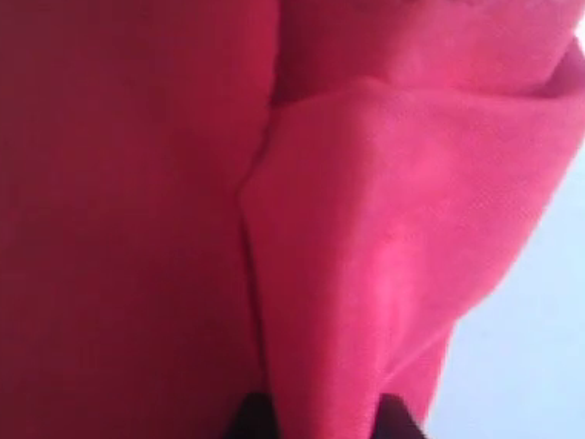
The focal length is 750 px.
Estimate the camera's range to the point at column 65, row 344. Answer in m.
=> 0.128 m
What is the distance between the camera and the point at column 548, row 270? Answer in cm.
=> 20.3 cm
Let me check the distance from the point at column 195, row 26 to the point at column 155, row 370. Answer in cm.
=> 5.7 cm
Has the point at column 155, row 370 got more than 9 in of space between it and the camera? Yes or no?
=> No
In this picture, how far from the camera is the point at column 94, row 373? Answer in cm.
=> 12.9 cm
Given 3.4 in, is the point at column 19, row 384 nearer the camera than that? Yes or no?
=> No
